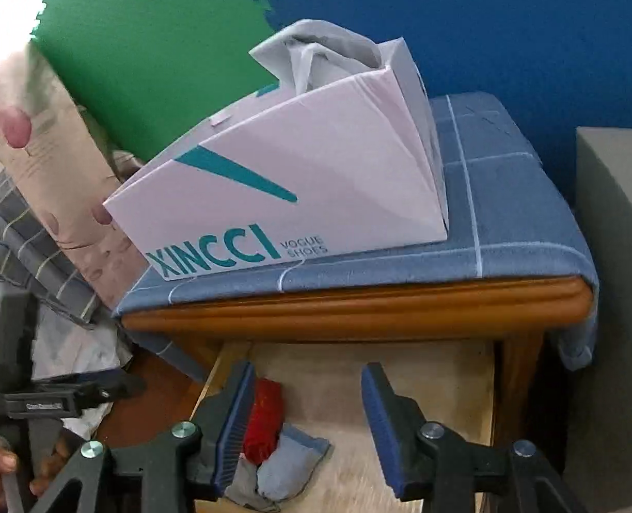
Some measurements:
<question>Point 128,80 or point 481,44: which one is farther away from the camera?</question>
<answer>point 128,80</answer>
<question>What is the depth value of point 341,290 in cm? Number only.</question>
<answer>19.9</answer>
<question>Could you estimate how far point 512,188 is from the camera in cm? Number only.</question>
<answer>19.9</answer>
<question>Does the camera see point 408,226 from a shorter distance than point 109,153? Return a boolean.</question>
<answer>true</answer>
